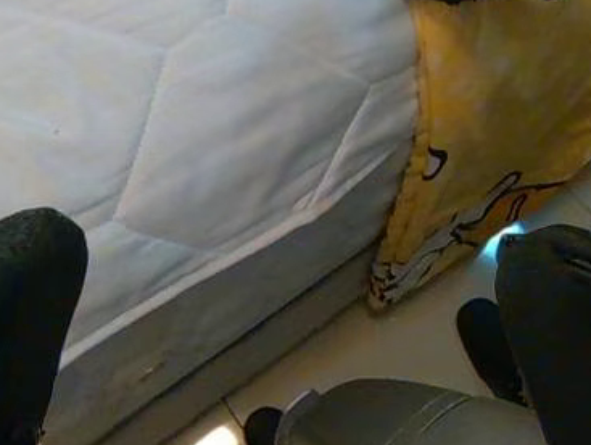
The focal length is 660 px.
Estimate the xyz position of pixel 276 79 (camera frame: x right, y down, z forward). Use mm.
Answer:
(-10, -74, 340)

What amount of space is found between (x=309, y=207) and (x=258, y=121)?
0.07m

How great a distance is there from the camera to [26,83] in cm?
30.3

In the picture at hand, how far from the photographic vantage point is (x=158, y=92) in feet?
1.04

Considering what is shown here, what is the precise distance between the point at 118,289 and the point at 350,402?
0.16 meters

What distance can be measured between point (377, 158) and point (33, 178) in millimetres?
206

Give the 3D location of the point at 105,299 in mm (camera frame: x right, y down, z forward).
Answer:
(-99, 40, 337)

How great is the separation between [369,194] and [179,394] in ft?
0.88

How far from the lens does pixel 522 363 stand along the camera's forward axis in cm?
9.6

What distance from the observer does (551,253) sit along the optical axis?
92mm

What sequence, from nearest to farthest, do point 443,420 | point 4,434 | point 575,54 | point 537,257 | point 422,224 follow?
point 4,434 → point 537,257 → point 443,420 → point 575,54 → point 422,224

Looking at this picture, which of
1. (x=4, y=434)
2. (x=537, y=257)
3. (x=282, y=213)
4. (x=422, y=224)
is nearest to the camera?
(x=4, y=434)

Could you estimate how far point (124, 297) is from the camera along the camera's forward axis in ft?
1.13

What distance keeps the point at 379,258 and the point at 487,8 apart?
0.32m

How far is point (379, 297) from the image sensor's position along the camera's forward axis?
2.651 ft

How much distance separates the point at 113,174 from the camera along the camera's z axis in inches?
12.38

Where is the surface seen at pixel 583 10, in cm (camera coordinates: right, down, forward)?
(17.9, -13.2, 42.1)

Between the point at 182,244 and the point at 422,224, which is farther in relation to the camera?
the point at 422,224

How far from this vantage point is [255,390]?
0.84 metres

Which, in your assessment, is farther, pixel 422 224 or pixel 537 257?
pixel 422 224

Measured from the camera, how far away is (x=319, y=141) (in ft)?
1.20

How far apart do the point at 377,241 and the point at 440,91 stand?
230 mm

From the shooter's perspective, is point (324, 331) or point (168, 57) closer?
point (168, 57)
